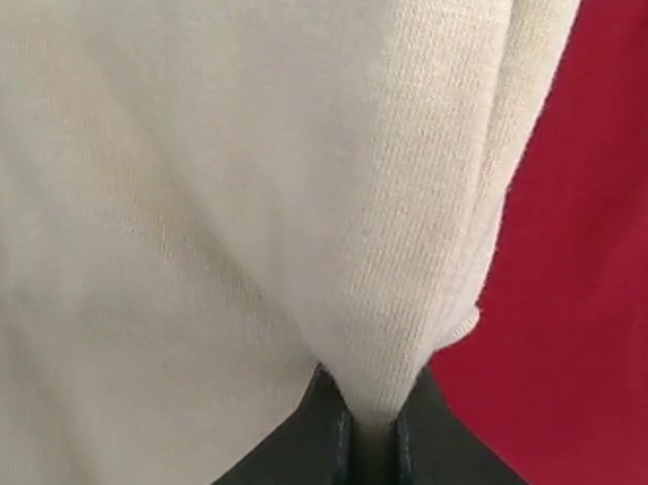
### Looking at this photo, is the surface at (6, 254) or the surface at (621, 354) farther from where the picture was taken?
The surface at (621, 354)

### What's the distance between the surface at (493, 22) and the surface at (305, 248) (millimetres)? Roughly is fine.
45 millimeters

### From where this photo was taken, how far away is the surface at (423, 228) (millimetres)? Roughly is fine.
106 millimeters

### Depth reading at the surface at (305, 248) (millimetres)? Roughly is fine.
125 millimeters

### Depth reading at the surface at (417, 224) (millimetres)? Roughly is fine.
106 millimeters

### the depth at the surface at (156, 232) (millimetres)? Roughly is fine.
167 millimeters

### What's the depth to the surface at (493, 22) (millimetres)? Roughly is fine.
107 millimeters

